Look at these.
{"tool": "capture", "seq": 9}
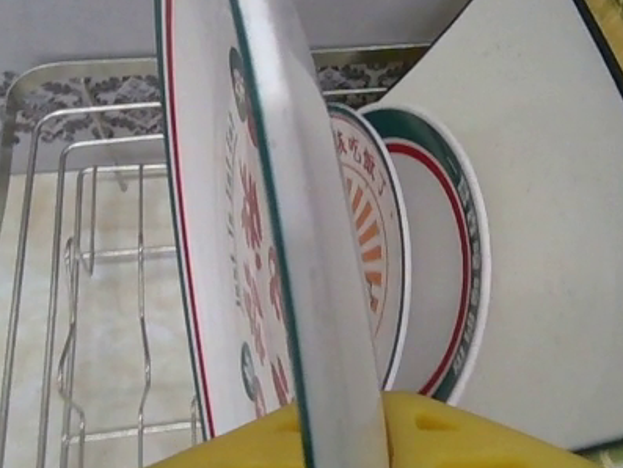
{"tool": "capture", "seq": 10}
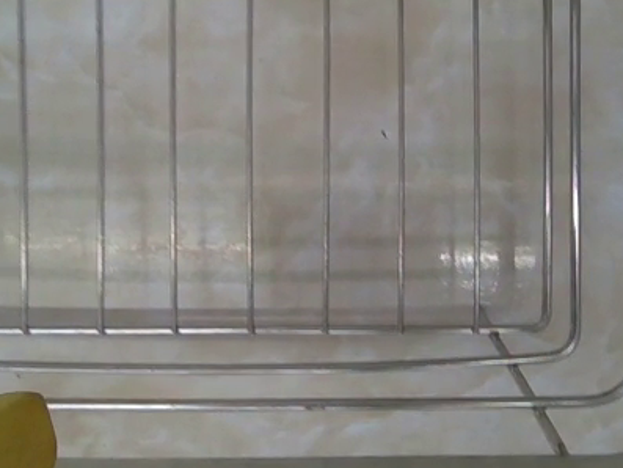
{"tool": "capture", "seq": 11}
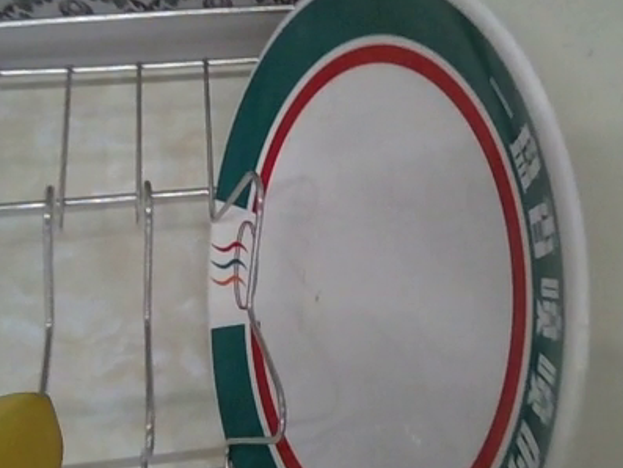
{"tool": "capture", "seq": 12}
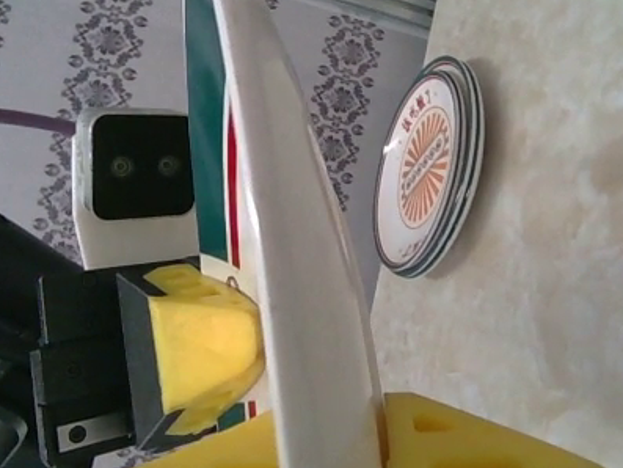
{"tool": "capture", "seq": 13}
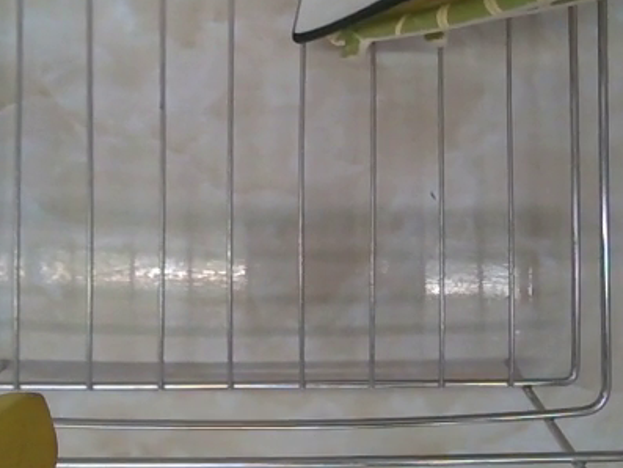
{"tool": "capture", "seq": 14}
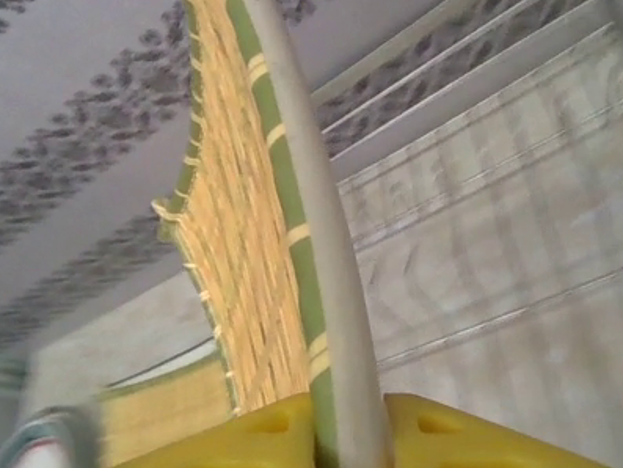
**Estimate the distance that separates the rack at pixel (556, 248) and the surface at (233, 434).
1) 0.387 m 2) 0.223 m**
1)

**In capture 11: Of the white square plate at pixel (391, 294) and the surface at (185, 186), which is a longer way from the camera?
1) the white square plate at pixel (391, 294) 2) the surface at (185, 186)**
2)

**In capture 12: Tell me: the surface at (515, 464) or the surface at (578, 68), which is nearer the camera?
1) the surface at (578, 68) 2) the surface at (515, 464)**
2)

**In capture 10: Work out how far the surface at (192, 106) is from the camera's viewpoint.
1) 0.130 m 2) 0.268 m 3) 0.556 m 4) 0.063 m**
2)

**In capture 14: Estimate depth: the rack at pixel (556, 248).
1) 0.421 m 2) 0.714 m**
1)

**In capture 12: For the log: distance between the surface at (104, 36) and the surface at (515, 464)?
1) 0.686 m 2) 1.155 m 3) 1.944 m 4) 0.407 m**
1)

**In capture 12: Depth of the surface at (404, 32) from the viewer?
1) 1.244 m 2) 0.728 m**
2)

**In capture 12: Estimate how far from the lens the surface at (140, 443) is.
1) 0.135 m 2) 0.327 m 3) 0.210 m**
3)

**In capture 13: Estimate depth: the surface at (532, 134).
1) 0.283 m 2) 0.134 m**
1)

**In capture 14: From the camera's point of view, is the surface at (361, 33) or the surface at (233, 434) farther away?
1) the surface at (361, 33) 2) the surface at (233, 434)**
1)

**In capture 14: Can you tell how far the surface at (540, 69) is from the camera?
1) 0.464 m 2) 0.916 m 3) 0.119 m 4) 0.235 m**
1)

